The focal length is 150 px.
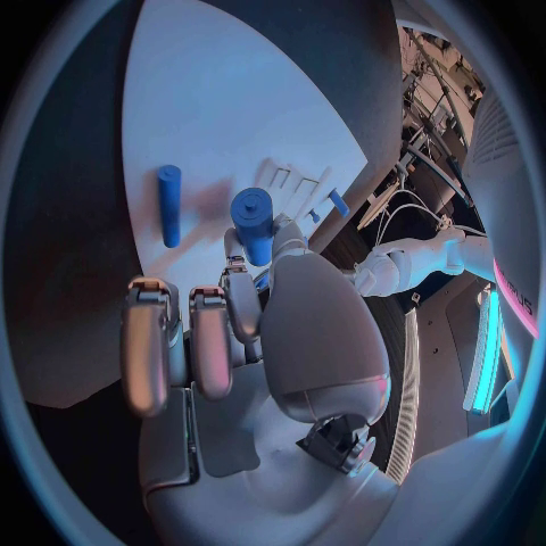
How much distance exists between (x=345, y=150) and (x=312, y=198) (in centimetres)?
8.0

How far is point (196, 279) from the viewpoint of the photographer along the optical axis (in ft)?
0.629

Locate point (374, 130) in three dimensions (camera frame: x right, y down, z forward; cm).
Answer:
(18.7, -20.1, 18.6)

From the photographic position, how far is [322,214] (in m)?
0.320

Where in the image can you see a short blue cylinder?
(254, 222)

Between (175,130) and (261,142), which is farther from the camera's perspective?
(261,142)

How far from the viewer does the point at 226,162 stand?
3.99 inches

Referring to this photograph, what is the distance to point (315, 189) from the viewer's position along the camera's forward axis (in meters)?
0.208

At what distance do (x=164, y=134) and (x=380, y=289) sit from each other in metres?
0.452

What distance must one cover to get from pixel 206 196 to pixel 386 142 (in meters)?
0.407

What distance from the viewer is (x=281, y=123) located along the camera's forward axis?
101 millimetres

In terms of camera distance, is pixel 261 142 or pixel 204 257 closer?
pixel 261 142

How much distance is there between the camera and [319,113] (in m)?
0.110

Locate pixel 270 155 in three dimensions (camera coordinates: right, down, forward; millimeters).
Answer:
(1, -83, 121)

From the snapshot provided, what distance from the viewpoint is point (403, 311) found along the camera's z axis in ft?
6.734

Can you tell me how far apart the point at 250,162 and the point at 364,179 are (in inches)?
15.18

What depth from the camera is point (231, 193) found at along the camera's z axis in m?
0.128

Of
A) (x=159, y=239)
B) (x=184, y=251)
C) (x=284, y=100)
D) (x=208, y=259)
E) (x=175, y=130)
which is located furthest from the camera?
(x=208, y=259)
